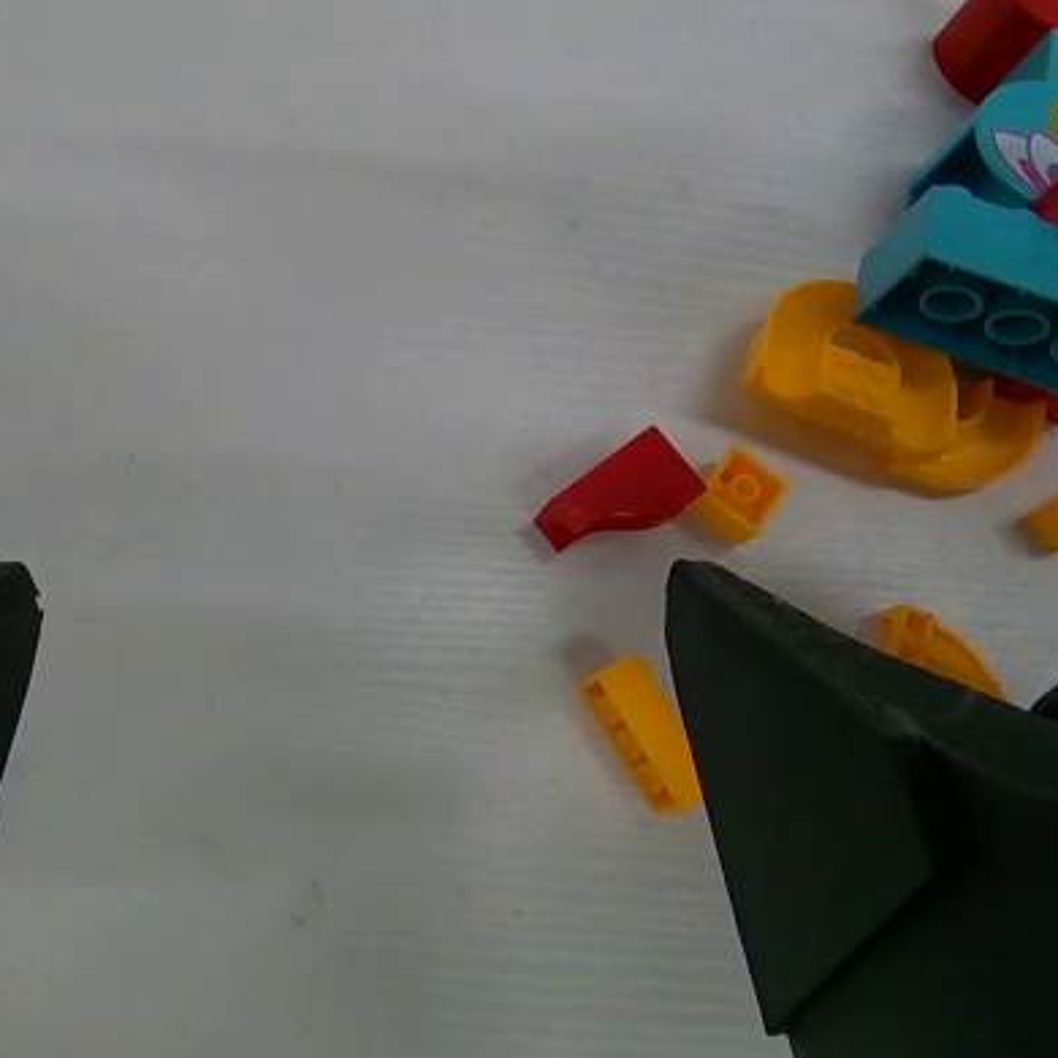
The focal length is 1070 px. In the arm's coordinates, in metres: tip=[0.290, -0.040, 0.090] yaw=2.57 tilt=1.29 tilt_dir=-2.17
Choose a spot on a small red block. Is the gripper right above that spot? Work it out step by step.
Small red block: at (644, 481)
Going straight down, the gripper lands at: (320, 695)
Gap right in the image ≈ 0.070 m
Gap up in the image ≈ 0.045 m
Image right, in the arm's axes = (cos(yaw), sin(yaw)) = (cos(2.57), sin(2.57)) = (-0.841, 0.541)
Image up, in the arm's axes = (-sin(yaw), cos(yaw)) = (-0.541, -0.841)
Move = gap right × image right + gap up × image up = 0.070 × (-0.841, 0.541) + 0.045 × (-0.541, -0.841) = (-0.083, 0.000) m
New position = tip + move = (0.290, -0.040) + (-0.083, 0.000) = (0.207, -0.040) m
Distance to move = √((-0.083)² + 0.000²) = 0.083 m
Lined up (within 0.02 m)? 0.083 ≥ 0.02, so no
